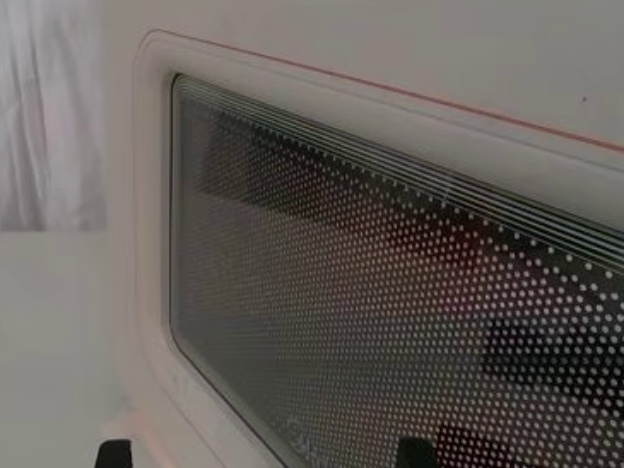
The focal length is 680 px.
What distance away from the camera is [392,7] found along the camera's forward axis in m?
0.163

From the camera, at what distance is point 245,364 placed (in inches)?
10.29

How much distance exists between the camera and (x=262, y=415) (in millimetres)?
263

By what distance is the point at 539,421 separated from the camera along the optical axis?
0.559 ft

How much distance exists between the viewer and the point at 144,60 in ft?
0.902

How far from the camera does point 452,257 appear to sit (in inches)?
6.97

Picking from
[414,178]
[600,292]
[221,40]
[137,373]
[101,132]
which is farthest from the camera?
[101,132]

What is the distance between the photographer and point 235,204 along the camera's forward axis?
24.6cm

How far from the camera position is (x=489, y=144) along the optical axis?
0.516 feet

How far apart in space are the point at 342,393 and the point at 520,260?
7.7 centimetres

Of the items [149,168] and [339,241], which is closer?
[339,241]

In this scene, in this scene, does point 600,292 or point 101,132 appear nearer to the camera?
point 600,292

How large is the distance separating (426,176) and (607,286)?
0.048m

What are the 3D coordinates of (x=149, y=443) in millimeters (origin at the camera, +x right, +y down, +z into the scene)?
(-87, 112, 354)

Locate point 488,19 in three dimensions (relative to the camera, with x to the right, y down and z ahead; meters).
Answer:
(0.035, -0.044, 0.142)

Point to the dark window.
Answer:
(443, 330)

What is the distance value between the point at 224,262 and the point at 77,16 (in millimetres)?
442

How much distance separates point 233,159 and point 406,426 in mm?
107
